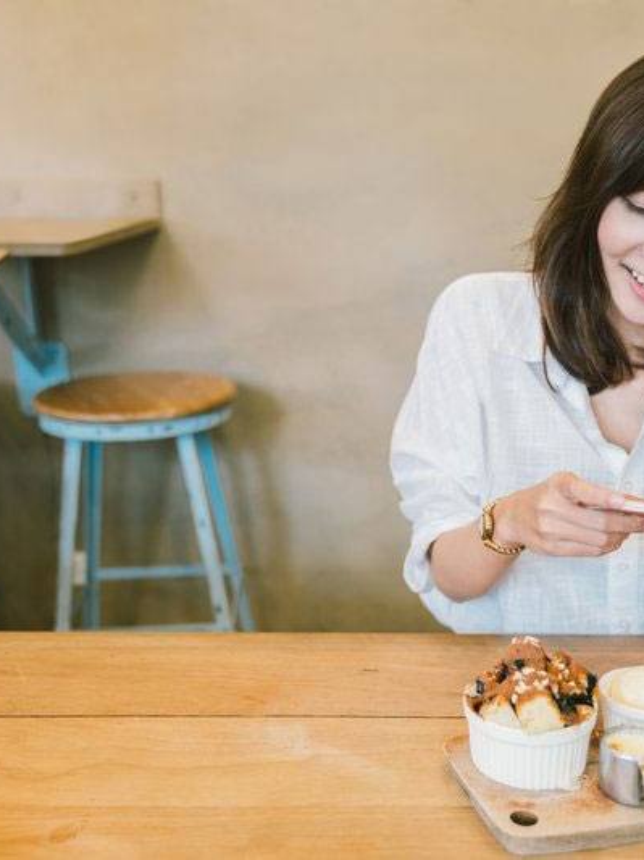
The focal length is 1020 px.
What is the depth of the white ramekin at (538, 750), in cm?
89.9
